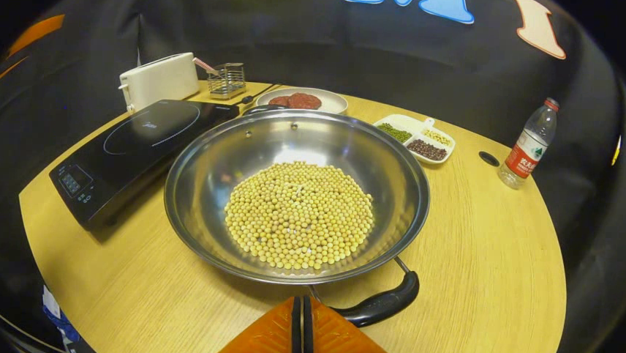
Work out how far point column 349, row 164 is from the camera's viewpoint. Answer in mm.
about 316 millimeters
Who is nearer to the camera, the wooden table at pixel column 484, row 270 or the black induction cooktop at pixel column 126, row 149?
the wooden table
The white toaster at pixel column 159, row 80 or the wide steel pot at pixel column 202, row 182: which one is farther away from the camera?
the white toaster
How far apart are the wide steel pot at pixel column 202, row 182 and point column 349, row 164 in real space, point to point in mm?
about 190 millimeters
